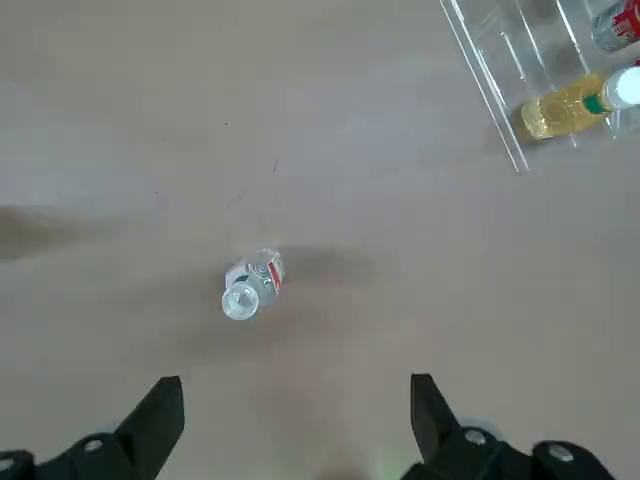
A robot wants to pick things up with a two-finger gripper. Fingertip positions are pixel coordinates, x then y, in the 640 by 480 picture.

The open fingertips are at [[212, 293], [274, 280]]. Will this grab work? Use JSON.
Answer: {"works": true}

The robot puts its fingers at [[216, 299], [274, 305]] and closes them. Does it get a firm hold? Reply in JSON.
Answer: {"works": true}

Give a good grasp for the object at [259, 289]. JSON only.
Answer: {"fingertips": [[225, 269], [267, 314]]}

